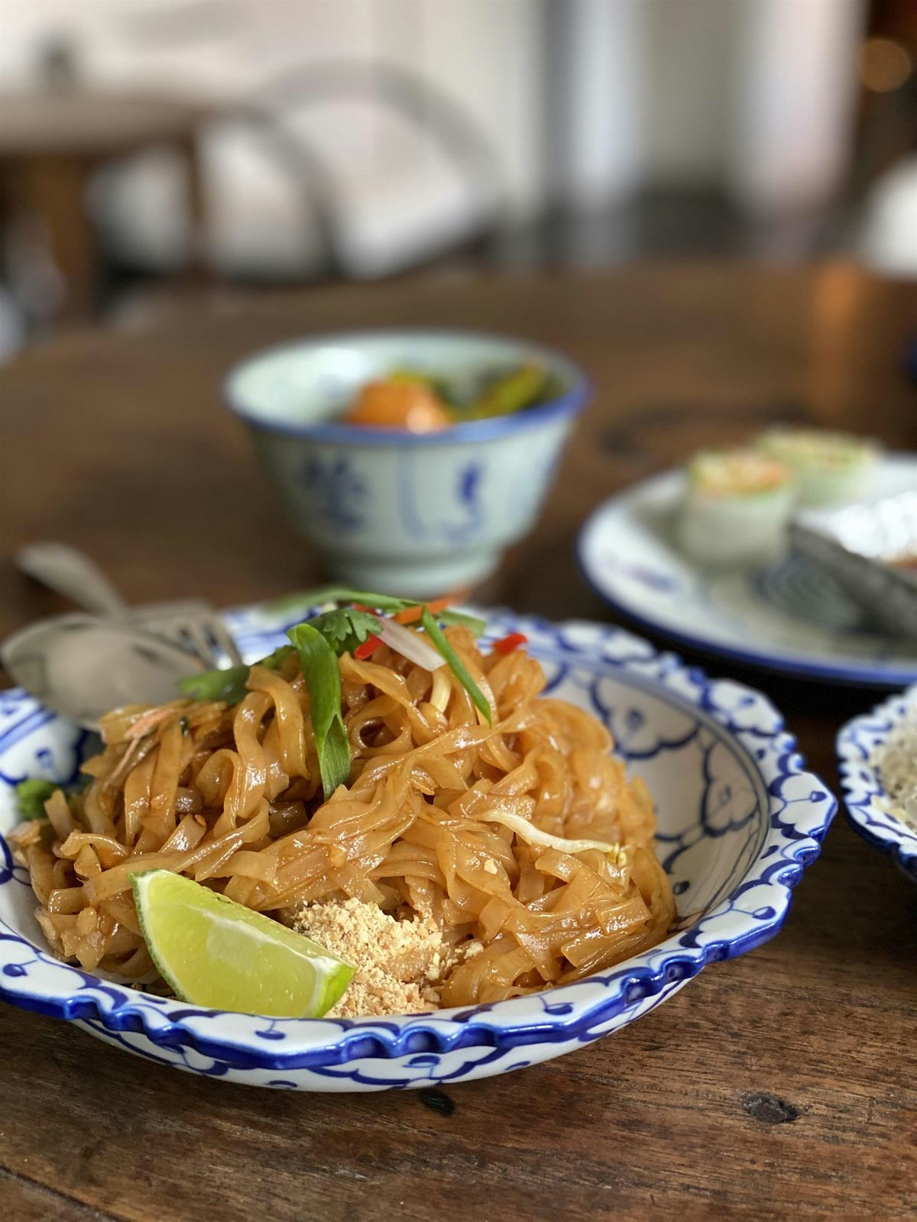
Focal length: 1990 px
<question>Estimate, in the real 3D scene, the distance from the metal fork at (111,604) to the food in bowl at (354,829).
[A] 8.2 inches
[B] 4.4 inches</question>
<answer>A</answer>
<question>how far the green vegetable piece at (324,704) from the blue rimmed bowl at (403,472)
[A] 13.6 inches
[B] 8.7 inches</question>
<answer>B</answer>
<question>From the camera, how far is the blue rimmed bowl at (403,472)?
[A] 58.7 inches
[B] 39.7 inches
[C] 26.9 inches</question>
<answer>C</answer>
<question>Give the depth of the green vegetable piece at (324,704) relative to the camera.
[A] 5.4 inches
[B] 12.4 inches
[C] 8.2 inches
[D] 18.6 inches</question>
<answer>D</answer>
